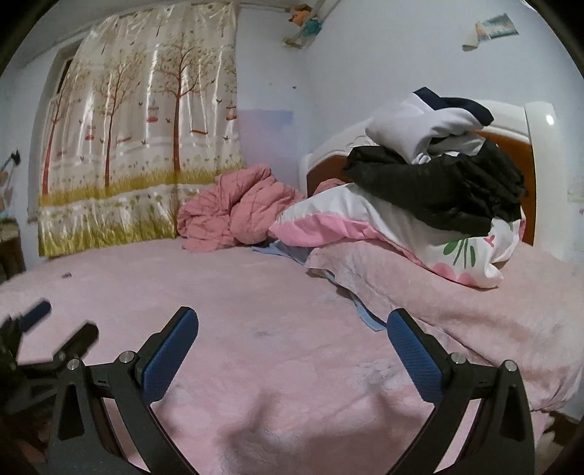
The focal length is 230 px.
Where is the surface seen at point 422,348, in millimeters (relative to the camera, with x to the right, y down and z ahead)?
(51, 41, 70)

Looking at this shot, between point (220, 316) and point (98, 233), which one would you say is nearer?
point (220, 316)

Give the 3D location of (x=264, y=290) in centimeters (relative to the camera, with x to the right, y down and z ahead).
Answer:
(-5.9, 10.6, 50.8)

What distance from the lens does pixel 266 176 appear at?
106.4 cm

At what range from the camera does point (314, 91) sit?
4.248 feet

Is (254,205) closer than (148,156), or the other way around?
(254,205)

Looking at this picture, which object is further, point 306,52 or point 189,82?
point 306,52

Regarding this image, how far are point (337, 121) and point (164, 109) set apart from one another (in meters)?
1.07

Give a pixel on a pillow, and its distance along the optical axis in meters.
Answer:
[364, 219], 0.371 meters

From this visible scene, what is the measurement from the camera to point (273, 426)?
0.532 feet

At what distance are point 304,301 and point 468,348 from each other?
321 mm

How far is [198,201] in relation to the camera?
1.12 meters

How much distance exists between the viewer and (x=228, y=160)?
4.331 feet

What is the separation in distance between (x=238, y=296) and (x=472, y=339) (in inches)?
17.62

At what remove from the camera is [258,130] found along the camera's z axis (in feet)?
4.51

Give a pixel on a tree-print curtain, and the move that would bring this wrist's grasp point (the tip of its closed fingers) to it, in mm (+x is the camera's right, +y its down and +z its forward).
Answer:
(139,128), offset (-925, -744, 875)

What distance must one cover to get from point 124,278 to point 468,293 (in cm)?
86.4

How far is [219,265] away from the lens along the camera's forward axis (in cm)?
72.4

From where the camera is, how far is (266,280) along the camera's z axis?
0.57 metres
